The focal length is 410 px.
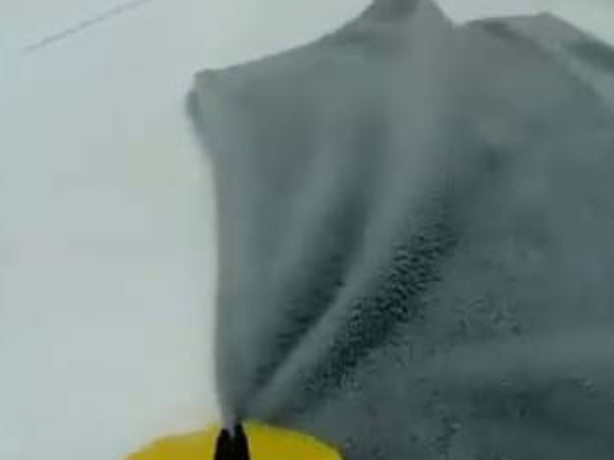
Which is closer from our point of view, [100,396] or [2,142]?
[100,396]

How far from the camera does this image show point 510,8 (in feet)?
1.051

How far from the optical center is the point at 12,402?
4.69 inches

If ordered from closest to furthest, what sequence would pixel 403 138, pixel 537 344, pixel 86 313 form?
pixel 537 344, pixel 86 313, pixel 403 138

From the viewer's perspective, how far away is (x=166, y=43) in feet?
0.918

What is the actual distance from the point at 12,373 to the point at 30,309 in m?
0.030

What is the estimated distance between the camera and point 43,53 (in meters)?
0.308

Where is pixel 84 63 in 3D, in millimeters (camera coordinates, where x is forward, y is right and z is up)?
(277, -171, 139)

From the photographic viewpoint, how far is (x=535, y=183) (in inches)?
5.96

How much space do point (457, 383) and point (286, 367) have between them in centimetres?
5.4

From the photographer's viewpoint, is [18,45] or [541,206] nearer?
[541,206]

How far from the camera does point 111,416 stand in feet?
0.393

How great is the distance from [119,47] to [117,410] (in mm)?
284

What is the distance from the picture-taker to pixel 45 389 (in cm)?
12.4

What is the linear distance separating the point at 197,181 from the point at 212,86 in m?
0.068

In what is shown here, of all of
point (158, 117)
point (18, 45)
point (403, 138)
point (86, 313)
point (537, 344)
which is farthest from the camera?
point (18, 45)

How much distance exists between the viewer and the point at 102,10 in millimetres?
355

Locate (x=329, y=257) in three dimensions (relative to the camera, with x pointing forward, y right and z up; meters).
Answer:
(0.145, 0.008, -0.009)

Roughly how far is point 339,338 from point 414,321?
0.026 metres

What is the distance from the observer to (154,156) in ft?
0.652

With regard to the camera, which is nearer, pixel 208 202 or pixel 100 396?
pixel 100 396

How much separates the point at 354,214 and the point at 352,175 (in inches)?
0.73

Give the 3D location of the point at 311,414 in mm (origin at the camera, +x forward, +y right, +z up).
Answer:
(116, 3, -55)
